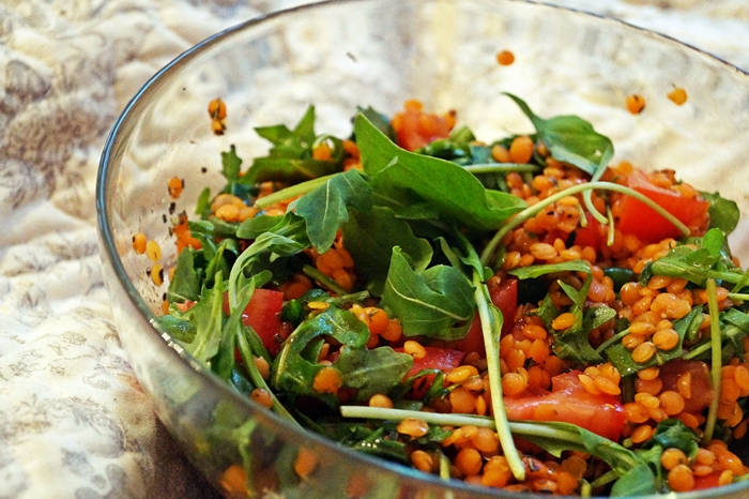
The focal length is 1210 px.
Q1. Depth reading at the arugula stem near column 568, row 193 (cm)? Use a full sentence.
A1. Relative to the camera, the arugula stem near column 568, row 193 sits at a depth of 26.6 centimeters.

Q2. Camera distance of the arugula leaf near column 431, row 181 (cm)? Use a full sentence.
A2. In camera coordinates, the arugula leaf near column 431, row 181 has a depth of 25.9 centimeters.

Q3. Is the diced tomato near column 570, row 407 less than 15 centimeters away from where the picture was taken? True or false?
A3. False

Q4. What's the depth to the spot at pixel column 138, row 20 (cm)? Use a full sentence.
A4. The spot at pixel column 138, row 20 lies at roughly 32.4 centimeters from the camera.

